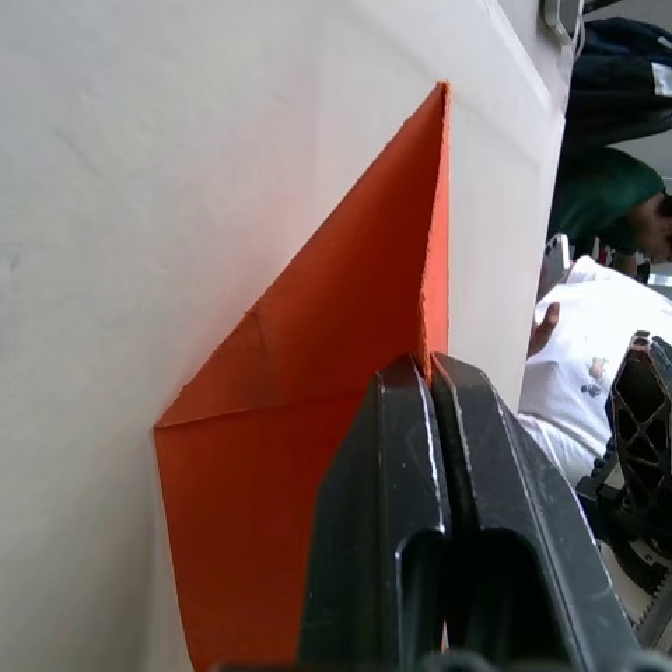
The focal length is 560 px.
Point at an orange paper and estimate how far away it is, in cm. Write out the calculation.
Location: (249, 434)
Opposite edges: (183, 626), (448, 90)
Size in pixels = √((448 − 183)² + (626 − 90)²) = 598 px
Real size ≈ 11.6 cm
Depth = focal length × real size ÷ size in pixels = 560 × 11.6 ÷ 598 = 10.9 cm
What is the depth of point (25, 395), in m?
0.078
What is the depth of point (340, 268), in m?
0.102
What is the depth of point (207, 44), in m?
0.098
